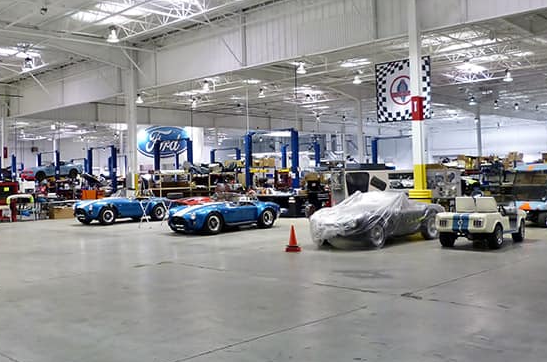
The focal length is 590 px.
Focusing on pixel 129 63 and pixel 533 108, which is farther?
pixel 533 108

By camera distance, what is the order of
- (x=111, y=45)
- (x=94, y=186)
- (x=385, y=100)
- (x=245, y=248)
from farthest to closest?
(x=94, y=186) → (x=111, y=45) → (x=385, y=100) → (x=245, y=248)

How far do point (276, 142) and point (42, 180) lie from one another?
1072 inches

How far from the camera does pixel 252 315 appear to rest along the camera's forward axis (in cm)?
634

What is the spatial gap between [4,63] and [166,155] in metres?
10.2

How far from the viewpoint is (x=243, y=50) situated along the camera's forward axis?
799 inches

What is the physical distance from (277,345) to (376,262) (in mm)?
5227

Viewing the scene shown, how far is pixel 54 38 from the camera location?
68.8 feet

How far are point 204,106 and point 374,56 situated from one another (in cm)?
1594

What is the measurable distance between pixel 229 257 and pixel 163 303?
4.03 meters

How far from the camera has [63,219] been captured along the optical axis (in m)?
22.3

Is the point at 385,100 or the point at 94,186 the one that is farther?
the point at 94,186

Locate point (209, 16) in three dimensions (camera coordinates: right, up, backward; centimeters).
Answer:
(-226, 583, -2036)

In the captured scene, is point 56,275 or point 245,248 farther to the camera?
point 245,248

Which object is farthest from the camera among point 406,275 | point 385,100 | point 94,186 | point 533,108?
point 533,108

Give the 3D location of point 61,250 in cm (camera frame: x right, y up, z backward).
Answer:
(-451, -149, -1223)

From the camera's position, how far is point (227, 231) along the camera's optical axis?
1625 cm

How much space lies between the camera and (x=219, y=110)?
40.3m

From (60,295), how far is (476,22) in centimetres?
1226

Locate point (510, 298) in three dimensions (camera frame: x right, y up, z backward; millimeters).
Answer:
(2752, -1363, -7171)

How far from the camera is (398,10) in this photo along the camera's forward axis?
1662cm

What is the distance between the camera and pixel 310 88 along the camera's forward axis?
3262 centimetres

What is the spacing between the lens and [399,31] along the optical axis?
1654cm
